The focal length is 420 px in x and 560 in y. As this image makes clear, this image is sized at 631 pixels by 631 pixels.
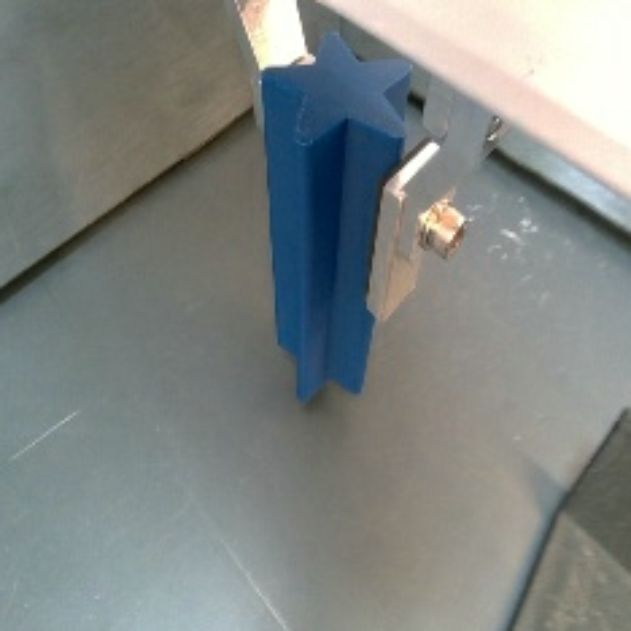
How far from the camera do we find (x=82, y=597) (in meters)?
0.16

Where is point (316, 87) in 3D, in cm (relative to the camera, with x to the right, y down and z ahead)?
(0.0, -5.0, 12.5)

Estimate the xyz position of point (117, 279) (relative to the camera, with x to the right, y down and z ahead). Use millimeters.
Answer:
(-108, -15, 229)

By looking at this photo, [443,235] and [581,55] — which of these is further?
[443,235]

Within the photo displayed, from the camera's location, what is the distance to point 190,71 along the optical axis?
0.27 metres

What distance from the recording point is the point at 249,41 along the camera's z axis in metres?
0.13

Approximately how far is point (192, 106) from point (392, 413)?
0.627 ft

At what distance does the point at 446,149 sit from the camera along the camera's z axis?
99 mm

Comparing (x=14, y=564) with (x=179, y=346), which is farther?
(x=179, y=346)

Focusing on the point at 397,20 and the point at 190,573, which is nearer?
the point at 397,20

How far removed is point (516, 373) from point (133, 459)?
18.6cm

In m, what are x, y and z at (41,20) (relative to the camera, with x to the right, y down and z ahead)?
(-0.143, -0.116, 0.219)

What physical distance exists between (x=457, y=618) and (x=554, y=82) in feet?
0.49

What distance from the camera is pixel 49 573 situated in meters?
0.16

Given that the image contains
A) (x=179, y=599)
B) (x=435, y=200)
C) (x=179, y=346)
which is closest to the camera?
(x=435, y=200)

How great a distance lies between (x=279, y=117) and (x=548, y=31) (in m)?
0.07

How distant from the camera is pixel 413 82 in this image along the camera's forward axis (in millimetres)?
318

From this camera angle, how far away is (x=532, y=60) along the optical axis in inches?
2.64

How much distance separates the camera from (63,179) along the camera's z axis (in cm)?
22.8

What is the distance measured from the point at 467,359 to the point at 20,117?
248 millimetres

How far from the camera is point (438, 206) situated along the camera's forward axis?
0.361ft

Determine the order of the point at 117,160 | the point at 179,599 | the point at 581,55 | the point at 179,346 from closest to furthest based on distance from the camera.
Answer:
the point at 581,55, the point at 179,599, the point at 179,346, the point at 117,160

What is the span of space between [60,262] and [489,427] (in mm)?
234
